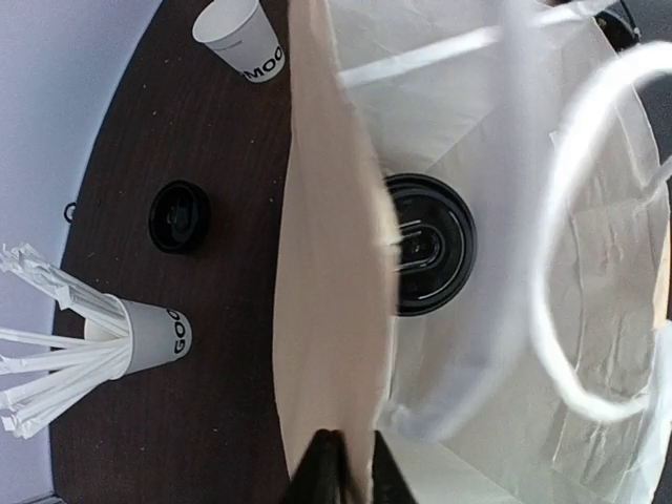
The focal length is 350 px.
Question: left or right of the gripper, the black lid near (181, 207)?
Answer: left

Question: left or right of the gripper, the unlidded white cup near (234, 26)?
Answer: left

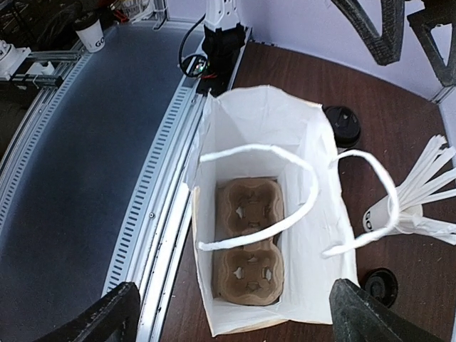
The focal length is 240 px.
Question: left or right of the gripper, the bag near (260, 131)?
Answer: right

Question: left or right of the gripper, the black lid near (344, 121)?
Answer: right

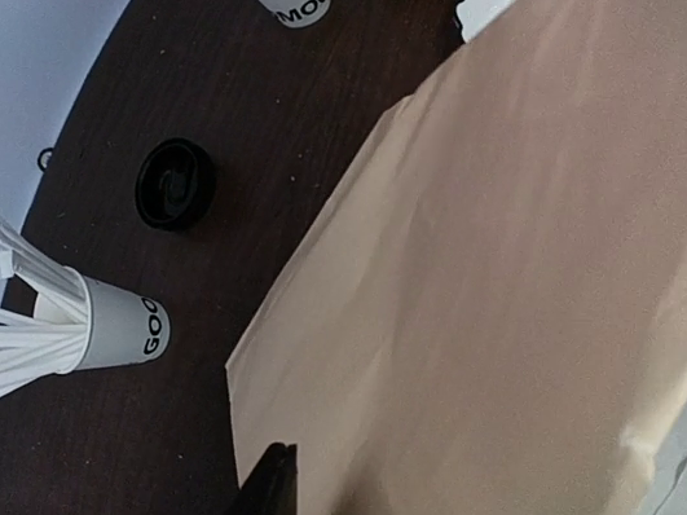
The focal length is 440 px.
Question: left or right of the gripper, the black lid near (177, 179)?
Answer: left

